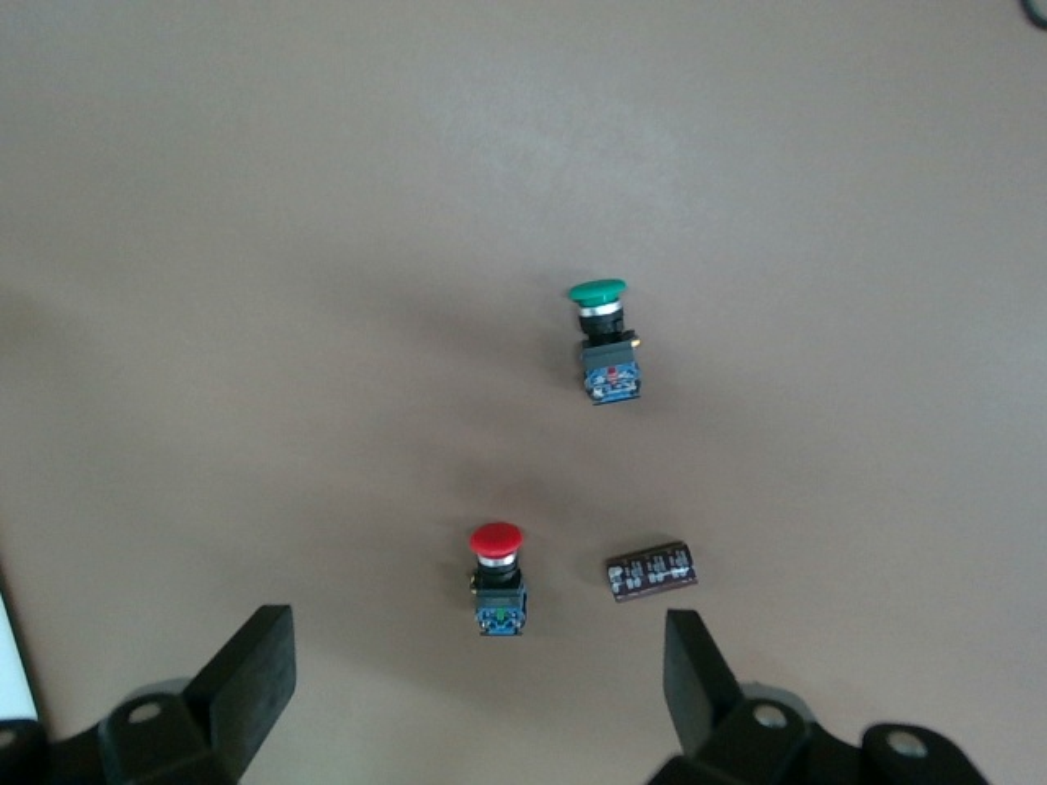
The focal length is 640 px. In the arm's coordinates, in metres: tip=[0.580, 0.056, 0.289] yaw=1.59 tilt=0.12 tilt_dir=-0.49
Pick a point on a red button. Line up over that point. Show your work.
Red button: at (496, 540)
Going straight down, the gripper lands at: (532, 388)
Offset right in the picture ≈ -0.026 m
Offset up in the picture ≈ -0.107 m
Picture right, in the arm's axes = (cos(yaw), sin(yaw)) = (cos(1.59), sin(1.59)) = (-0.019, 1.000)
Picture up, in the arm's axes = (-sin(yaw), cos(yaw)) = (-1.000, -0.019)
Move = offset right · picture right + offset up · picture up = -0.026 · (-0.019, 1.000) + (-0.107) · (-1.000, -0.019) = (0.107, -0.024) m
New position = tip + move = (0.580, 0.056) + (0.107, -0.024) = (0.687, 0.032) m
Distance to move = √(0.107² + (-0.024)²) = 0.110 m
Lined up before moving (within 0.02 m)? 0.110 ≥ 0.02, so no
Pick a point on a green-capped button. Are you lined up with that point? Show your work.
Green-capped button: at (597, 293)
Going straight down, the gripper lands at: (532, 388)
Offset right in the picture ≈ 0.043 m
Offset up in the picture ≈ 0.069 m
Picture right, in the arm's axes = (cos(yaw), sin(yaw)) = (cos(1.59), sin(1.59)) = (-0.019, 1.000)
Picture up, in the arm's axes = (-sin(yaw), cos(yaw)) = (-1.000, -0.019)
Move = offset right · picture right + offset up · picture up = 0.043 · (-0.019, 1.000) + 0.069 · (-1.000, -0.019) = (-0.070, 0.042) m
New position = tip + move = (0.580, 0.056) + (-0.070, 0.042) = (0.510, 0.098) m
Distance to move = √((-0.070)² + 0.042²) = 0.082 m
Lined up (within 0.02 m)? 0.082 ≥ 0.02, so no
